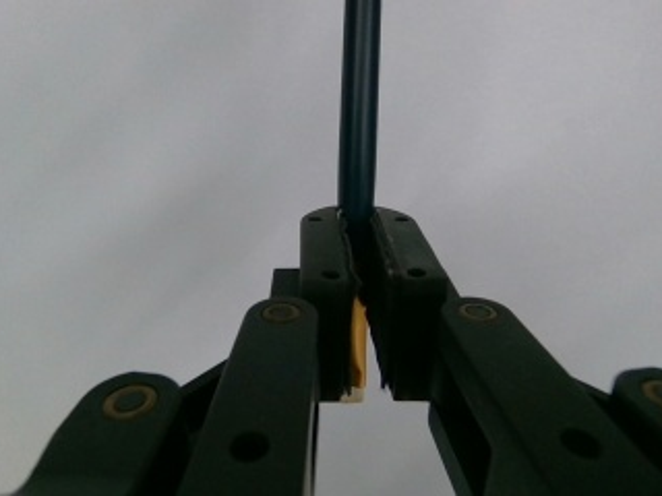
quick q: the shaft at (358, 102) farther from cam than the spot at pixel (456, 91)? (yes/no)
No
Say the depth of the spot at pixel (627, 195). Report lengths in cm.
17.8 cm
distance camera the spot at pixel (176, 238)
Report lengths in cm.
16.5 cm
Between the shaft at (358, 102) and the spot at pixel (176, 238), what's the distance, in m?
0.103 m
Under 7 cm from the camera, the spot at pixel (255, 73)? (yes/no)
No
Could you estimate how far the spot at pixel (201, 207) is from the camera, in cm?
16.4 cm
